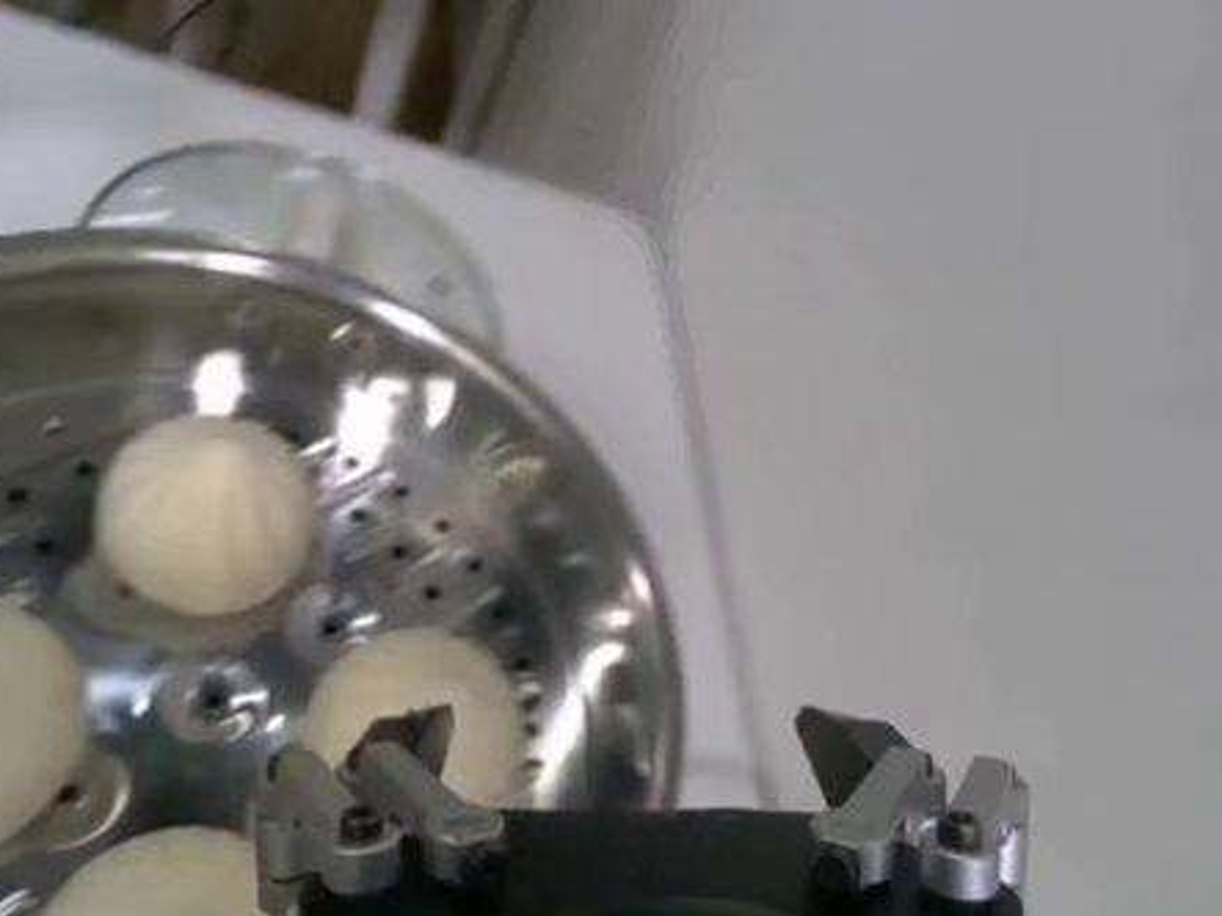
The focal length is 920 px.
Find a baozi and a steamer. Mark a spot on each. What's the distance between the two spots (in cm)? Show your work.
Baozi: at (205, 517), depth ≈ 31.1 cm
Steamer: at (605, 591), depth ≈ 33.9 cm
Difference in the image plane ≈ 14.0 cm
Depth difference = 33.9 - 31.1 = 2.8 cm
Total distance = sqrt(difference in the image plane^2 + depth difference^2) = sqrt(14.0^2 + 2.8^2) = 14.3 cm
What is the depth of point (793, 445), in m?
0.622
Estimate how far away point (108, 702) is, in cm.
30.0
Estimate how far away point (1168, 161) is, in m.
0.403
